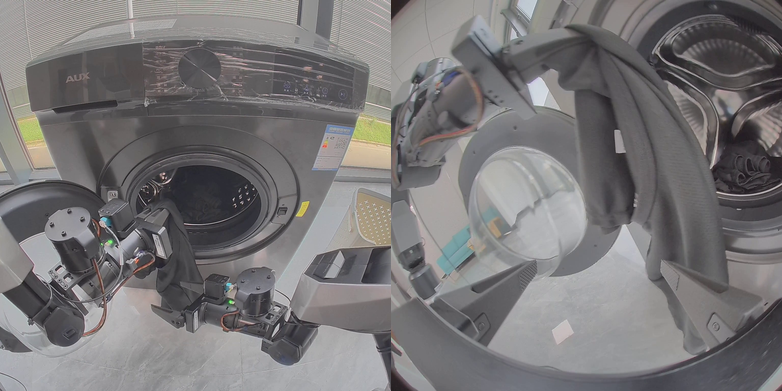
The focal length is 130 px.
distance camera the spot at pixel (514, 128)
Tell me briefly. About 228 millimeters from the camera.
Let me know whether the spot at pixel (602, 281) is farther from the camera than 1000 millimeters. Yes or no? No
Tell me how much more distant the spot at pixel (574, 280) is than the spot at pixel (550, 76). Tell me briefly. The gap is 388 millimeters.
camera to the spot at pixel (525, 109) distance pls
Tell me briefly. Close to 111 millimeters.
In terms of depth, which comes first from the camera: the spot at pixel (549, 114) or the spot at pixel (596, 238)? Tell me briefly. The spot at pixel (549, 114) is in front.
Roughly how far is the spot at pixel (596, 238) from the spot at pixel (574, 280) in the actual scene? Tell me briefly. It's about 490 millimeters.
